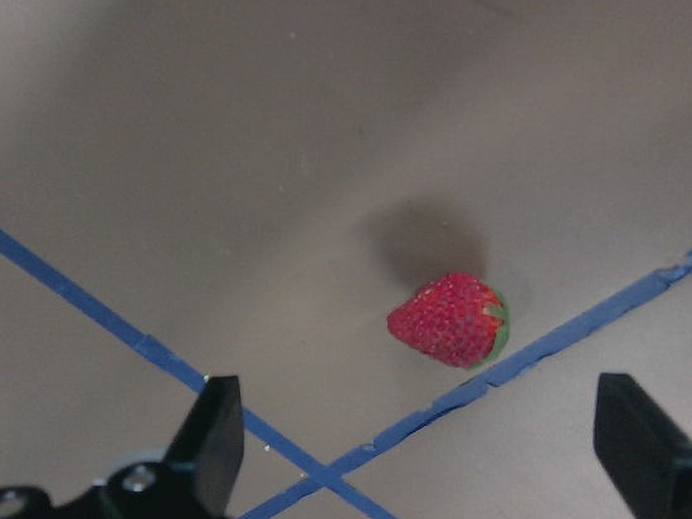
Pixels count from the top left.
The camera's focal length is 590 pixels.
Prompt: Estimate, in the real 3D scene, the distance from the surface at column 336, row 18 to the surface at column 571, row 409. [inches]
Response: 7 inches

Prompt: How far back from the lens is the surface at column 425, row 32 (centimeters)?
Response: 16 centimeters

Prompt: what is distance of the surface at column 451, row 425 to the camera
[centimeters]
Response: 24 centimeters

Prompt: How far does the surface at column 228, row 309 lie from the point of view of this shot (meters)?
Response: 0.22 meters

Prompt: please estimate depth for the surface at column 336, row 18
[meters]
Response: 0.16 meters

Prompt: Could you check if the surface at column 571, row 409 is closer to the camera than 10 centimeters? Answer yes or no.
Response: No

